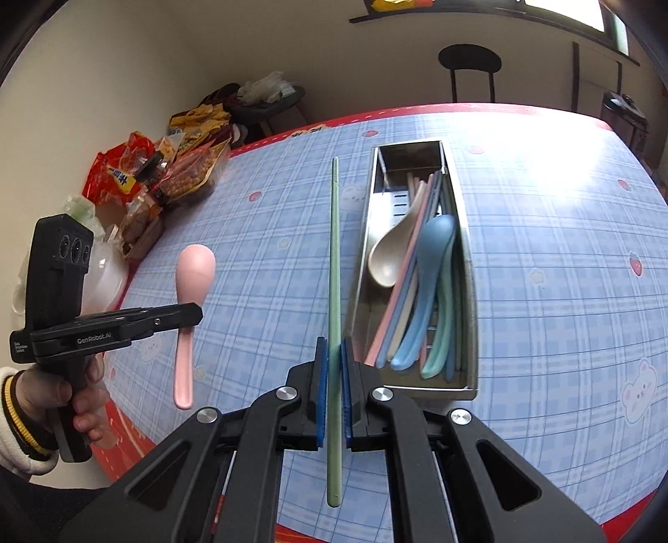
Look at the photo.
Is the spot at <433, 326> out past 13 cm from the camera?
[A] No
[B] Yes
[B] Yes
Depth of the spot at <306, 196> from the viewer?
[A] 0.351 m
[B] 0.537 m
[A] 0.351 m
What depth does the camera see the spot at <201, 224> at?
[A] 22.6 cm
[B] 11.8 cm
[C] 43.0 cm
[C] 43.0 cm
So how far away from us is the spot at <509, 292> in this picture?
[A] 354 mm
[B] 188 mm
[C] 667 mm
[B] 188 mm
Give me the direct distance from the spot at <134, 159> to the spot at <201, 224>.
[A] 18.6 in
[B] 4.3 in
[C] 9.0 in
[A] 18.6 in
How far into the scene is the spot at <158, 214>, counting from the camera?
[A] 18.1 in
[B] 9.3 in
[A] 18.1 in
